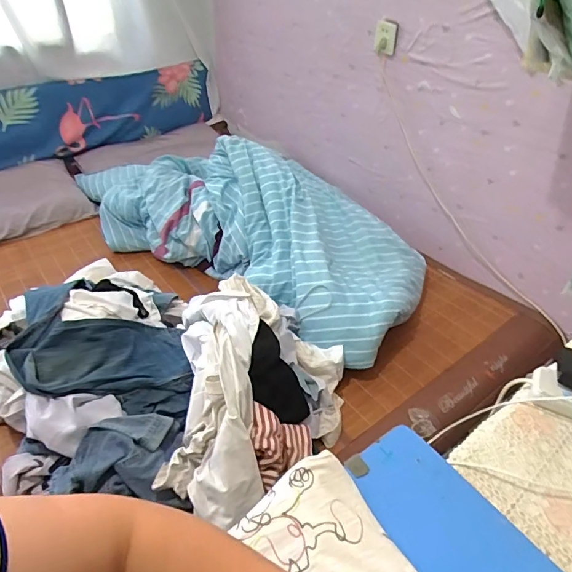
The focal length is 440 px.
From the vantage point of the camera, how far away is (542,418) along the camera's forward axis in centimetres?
71.2

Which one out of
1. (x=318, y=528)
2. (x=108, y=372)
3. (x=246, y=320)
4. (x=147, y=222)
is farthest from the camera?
(x=147, y=222)

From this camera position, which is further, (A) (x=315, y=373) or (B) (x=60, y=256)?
(B) (x=60, y=256)

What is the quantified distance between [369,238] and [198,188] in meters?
0.607

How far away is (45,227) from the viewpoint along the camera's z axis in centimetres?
177.7

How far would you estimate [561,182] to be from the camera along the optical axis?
3.882 feet

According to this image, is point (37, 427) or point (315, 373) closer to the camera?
point (37, 427)

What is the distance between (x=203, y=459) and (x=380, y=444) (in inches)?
14.95

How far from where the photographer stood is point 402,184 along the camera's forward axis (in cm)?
162.6

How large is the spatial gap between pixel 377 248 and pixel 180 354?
0.685m

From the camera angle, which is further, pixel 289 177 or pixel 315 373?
pixel 289 177

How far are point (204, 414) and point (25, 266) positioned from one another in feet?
3.926

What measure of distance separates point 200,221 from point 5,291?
2.277 ft

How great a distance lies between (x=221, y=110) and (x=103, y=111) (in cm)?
60.8

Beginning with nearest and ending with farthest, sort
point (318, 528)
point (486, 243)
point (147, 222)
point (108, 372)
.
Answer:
point (318, 528) → point (108, 372) → point (486, 243) → point (147, 222)

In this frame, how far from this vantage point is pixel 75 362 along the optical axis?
93.3cm

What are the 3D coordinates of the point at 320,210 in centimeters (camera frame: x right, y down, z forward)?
(11.2, -24.5, 140.4)

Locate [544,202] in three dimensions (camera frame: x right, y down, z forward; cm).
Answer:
(73.3, -23.6, 123.3)

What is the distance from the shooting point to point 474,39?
47.34 inches

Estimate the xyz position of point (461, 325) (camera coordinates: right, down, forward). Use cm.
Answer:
(54.3, 12.1, 134.5)

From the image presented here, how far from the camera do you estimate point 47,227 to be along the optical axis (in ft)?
5.849

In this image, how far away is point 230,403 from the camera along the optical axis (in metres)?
0.864

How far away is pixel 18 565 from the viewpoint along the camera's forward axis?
0.822 feet
